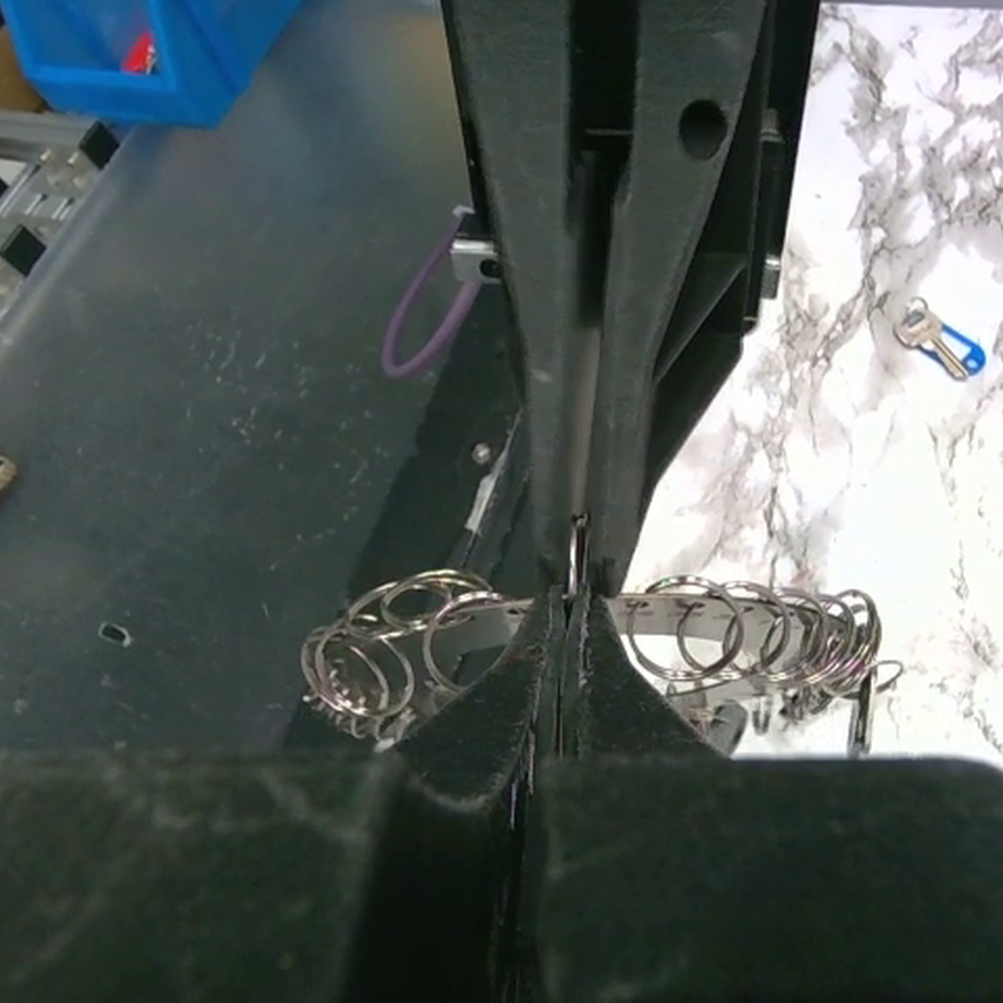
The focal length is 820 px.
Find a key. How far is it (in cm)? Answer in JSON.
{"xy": [920, 329], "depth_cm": 48.5}
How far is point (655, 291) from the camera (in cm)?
14.0
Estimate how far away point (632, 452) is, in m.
0.144
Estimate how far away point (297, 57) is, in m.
0.706
